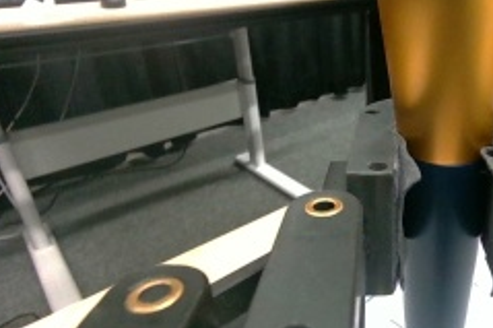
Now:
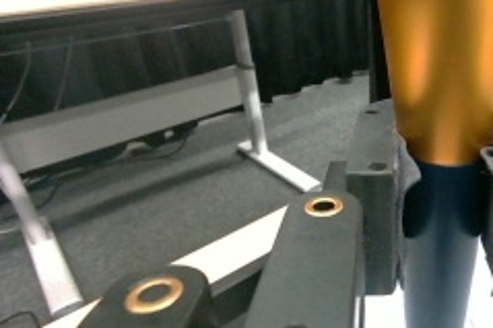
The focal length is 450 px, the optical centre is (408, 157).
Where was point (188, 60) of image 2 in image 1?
[189, 74]
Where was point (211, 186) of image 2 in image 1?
[209, 196]
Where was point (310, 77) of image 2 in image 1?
[306, 92]
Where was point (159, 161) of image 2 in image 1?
[158, 172]
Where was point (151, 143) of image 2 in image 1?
[151, 154]
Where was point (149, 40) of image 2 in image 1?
[153, 54]
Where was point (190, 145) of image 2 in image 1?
[189, 156]
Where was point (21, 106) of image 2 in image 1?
[28, 115]
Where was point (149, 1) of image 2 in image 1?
[163, 17]
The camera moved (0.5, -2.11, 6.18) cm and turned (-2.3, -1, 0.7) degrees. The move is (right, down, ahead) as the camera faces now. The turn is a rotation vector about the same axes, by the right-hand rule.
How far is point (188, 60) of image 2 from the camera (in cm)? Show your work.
Same point in image 1: (189, 74)
Lens distortion: small
Without the rotation = (189, 74) rotated by (2.3, 1, -0.7) degrees = (196, 59)
Disparity in x = 196 − 188 = 8 px, too small to triangulate
Depth ≈ 178.3 cm
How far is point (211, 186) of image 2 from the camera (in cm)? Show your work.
Same point in image 1: (209, 196)
Lens distortion: small
Without the rotation = (209, 196) rotated by (2.3, 1, -0.7) degrees = (219, 180)
Disparity in x = 219 − 211 = 8 px, too small to triangulate
Depth ≈ 169.5 cm
